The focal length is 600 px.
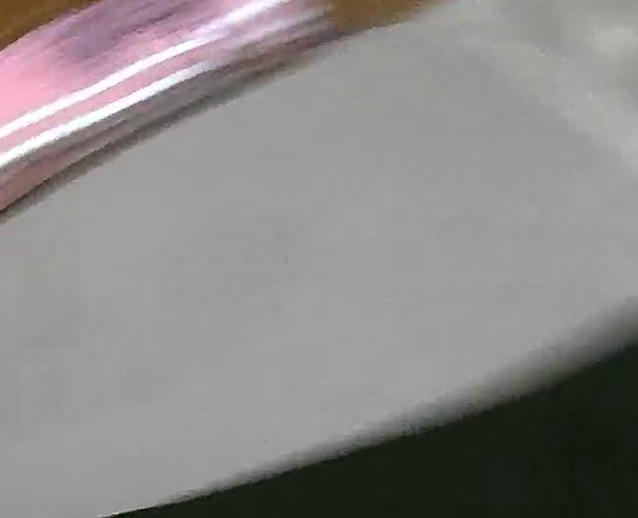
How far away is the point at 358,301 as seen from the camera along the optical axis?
0.319 metres

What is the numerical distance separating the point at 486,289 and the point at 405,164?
0.394ft

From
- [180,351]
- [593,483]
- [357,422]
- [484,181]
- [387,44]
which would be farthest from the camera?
[387,44]

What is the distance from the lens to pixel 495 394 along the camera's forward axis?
0.864 ft

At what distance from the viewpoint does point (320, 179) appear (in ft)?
1.314

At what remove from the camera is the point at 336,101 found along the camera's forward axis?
18.41 inches

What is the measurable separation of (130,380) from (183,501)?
86 mm

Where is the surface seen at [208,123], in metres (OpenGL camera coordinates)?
(-0.087, 0.115, -0.484)

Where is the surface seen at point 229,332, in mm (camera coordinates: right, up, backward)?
(-49, -40, -322)

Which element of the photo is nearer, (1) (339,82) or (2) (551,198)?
(2) (551,198)

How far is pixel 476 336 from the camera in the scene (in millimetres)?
289

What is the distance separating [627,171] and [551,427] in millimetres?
203

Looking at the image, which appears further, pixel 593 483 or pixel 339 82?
pixel 339 82

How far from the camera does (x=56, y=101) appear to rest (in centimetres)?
44.4

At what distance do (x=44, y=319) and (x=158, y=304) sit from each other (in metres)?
0.087

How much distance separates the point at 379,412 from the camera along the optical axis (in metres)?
0.269

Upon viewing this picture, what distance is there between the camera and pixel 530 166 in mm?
374

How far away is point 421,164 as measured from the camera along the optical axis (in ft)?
1.291

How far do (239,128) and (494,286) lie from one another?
250 mm

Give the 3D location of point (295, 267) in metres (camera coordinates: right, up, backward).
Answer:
(-0.014, -0.005, -0.347)

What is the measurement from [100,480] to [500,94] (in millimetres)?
388

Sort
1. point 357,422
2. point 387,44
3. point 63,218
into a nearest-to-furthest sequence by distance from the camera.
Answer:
point 357,422 < point 63,218 < point 387,44
